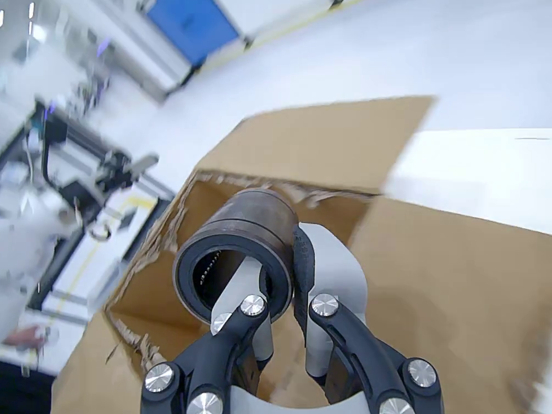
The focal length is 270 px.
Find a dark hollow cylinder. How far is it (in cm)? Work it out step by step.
Location: (255, 223)
Edge pixels: (179, 251), (292, 260)
Span in the image = √((292 − 179)² + (260 − 251)²) = 113 px
True span ≈ 4.6 cm
Depth = focal length × true span ÷ span in the image = 270 × 4.6 ÷ 113 = 11.0 cm
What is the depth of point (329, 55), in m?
2.130
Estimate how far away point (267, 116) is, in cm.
36.3
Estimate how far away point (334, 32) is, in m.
2.283
